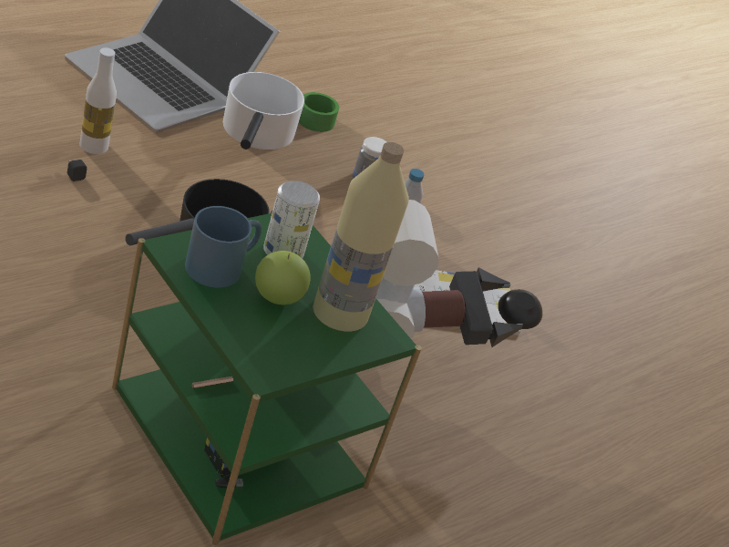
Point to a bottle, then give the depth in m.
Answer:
(99, 107), 2.575 m

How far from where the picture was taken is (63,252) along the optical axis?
7.850 feet

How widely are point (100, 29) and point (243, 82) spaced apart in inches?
16.42

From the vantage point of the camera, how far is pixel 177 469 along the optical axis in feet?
6.697

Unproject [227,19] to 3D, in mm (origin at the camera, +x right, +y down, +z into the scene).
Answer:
(-317, -587, 2927)

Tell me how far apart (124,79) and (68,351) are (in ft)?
2.888

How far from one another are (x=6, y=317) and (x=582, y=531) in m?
1.071

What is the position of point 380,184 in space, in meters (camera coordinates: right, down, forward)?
(0.022, -0.124, 1.767)

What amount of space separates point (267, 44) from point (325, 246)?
0.951 meters

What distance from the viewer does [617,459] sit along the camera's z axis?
2.343 meters

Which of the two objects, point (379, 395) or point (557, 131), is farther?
point (557, 131)

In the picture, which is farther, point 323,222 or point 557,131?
point 557,131

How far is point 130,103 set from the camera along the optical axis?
2.802m

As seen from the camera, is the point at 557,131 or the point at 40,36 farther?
the point at 557,131

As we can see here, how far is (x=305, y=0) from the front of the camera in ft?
11.152

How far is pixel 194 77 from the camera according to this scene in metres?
2.948

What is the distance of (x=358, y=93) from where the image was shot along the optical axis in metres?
3.102

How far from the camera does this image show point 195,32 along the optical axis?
2.961m
